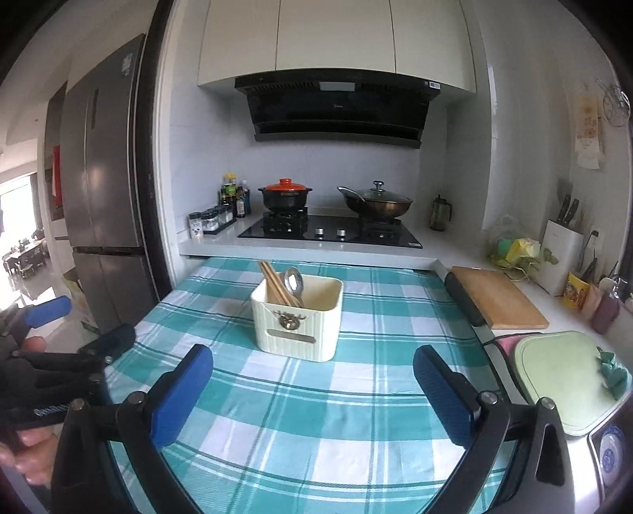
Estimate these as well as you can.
**Question:** From this view, does the red-lidded pot near 287,195 appear narrower than 0.4 m? Answer in JSON.
**Answer:** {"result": true}

**Question:** Which lateral direction should the fridge near 113,256 be displaced in so that it is horizontally centred in the frame, the camera remaining stationary? Answer in JSON.
**Answer:** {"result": "right"}

**Question:** The wooden cutting board near 504,307 is the target. Which way does the fridge near 113,256 have to move in the image to reach it, right or left? Answer in JSON.
**Answer:** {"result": "right"}

**Question:** Reply with right or left: which side of the wooden cutting board near 504,307 is the metal spoon near 293,280 on in the image? Answer in JSON.
**Answer:** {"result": "left"}

